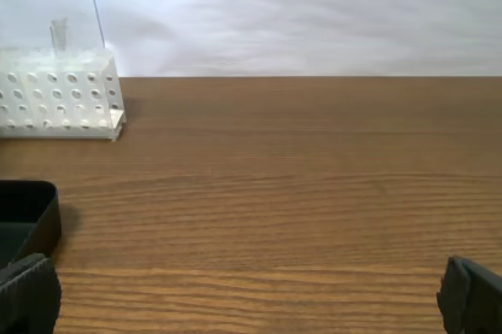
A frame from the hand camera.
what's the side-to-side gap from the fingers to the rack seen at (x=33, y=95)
Left by 26.2cm

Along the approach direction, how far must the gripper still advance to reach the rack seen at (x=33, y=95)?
31.9cm

